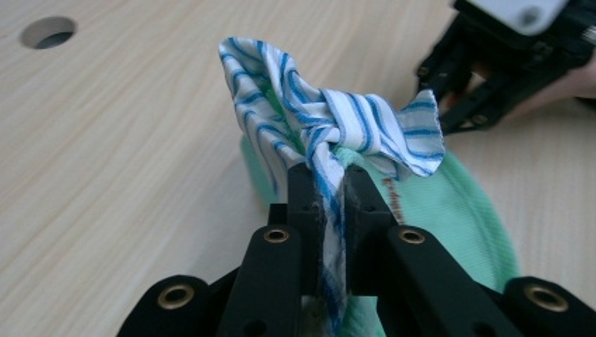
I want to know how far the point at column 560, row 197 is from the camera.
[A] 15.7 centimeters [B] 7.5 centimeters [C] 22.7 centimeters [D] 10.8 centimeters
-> C
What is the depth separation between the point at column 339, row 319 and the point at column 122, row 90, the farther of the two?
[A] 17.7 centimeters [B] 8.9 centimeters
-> A
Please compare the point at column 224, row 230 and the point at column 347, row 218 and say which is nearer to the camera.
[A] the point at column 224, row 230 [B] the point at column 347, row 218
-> B
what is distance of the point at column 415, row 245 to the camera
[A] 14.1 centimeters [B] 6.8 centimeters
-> B
